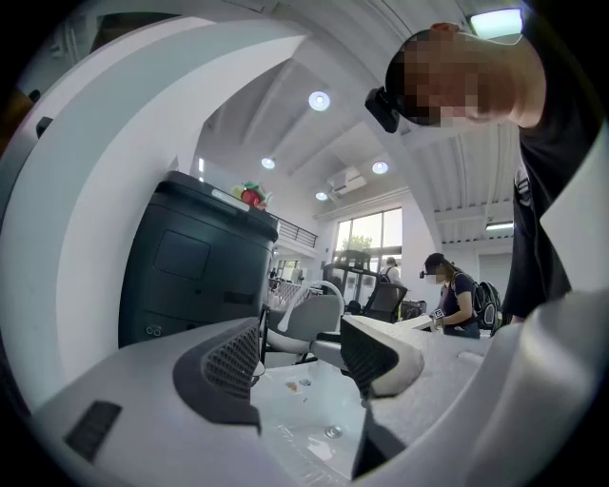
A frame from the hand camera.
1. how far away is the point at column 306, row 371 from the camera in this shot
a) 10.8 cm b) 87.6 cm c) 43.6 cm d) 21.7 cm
c
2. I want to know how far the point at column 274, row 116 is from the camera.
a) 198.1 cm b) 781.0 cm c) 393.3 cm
c
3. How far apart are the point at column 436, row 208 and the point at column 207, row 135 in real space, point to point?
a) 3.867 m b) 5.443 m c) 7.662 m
c
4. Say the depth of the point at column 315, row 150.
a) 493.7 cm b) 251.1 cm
a
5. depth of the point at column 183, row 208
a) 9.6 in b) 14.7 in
b
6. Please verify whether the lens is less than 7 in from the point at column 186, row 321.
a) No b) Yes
a
